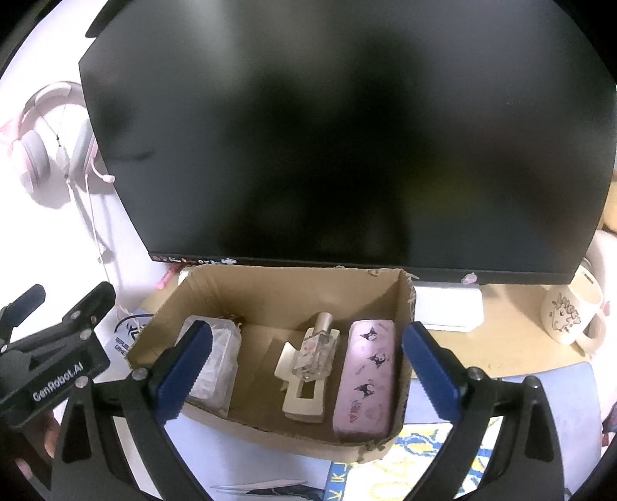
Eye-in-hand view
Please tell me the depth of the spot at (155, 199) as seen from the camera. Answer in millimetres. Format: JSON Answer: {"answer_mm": 241}
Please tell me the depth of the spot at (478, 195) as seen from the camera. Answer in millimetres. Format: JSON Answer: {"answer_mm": 146}
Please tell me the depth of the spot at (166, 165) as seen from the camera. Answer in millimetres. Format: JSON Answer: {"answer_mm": 205}
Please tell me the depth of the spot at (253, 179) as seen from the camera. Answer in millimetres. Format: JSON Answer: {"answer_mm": 194}
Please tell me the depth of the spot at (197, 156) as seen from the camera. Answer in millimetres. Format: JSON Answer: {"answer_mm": 190}
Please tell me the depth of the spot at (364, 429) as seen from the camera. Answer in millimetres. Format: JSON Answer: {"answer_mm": 118}
